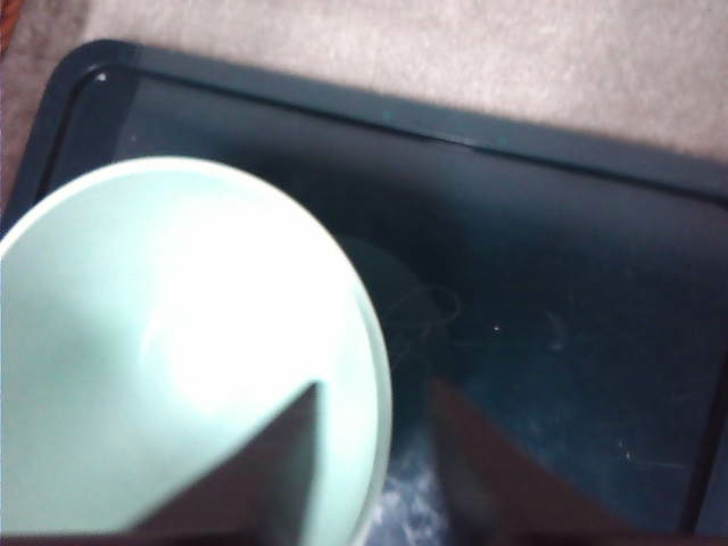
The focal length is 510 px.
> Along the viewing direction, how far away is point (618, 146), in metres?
0.154 m.
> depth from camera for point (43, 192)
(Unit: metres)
0.206 m.
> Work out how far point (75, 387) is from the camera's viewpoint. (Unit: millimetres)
159 mm.
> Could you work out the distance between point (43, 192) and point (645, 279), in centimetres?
22.1 cm.
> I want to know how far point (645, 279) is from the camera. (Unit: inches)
5.9 in.
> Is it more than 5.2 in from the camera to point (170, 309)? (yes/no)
Yes.
